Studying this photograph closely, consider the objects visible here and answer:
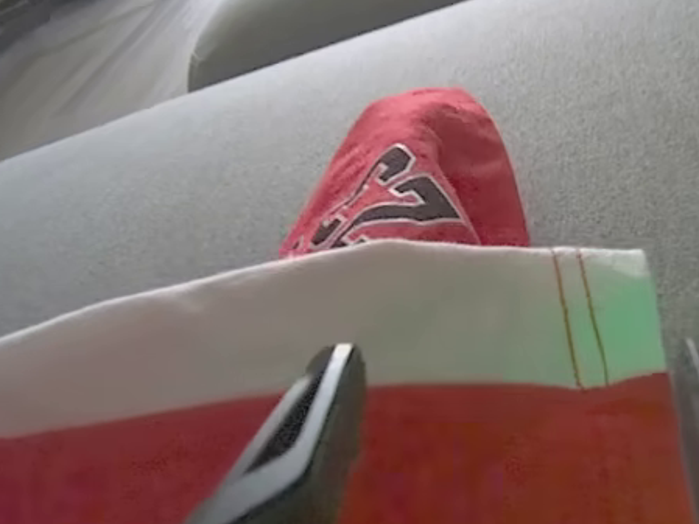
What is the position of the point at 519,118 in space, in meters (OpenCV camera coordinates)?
(0.060, -0.051, 0.267)

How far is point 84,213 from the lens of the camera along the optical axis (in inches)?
15.03

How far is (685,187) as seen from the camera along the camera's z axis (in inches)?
7.95

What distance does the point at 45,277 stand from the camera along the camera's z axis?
34.9 centimetres

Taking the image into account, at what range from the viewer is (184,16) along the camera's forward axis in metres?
2.09

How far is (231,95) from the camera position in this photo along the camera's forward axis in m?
0.42

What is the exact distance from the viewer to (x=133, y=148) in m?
0.42

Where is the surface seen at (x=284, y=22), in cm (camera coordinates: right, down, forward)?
(-4.8, -18.9, 62.3)

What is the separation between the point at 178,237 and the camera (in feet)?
1.04

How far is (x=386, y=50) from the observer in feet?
1.23

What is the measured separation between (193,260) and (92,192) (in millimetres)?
125

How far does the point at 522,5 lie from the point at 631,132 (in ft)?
0.46

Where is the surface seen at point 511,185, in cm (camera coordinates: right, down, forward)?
(4.4, -2.0, 20.3)

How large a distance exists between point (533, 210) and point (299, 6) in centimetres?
44.2

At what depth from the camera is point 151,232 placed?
33.4 centimetres
